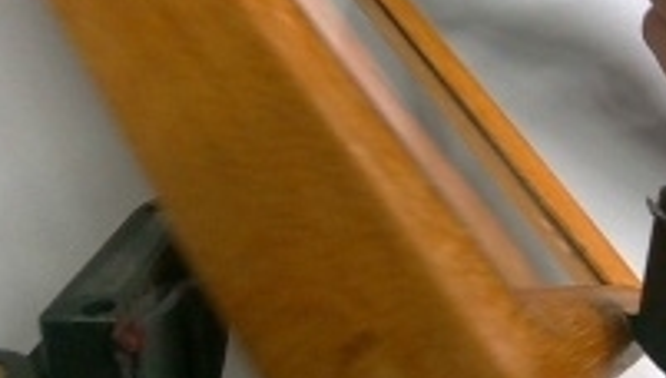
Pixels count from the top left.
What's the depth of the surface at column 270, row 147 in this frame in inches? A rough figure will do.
3 inches.
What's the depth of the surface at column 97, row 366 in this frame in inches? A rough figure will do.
3 inches.
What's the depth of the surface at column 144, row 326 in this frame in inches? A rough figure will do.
3 inches.
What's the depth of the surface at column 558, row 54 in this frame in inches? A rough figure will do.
9 inches.
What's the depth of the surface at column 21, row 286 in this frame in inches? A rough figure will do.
5 inches.
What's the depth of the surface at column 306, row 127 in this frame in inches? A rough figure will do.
3 inches.
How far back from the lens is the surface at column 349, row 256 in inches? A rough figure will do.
3 inches.
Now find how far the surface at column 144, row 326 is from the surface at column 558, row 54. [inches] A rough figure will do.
8 inches.
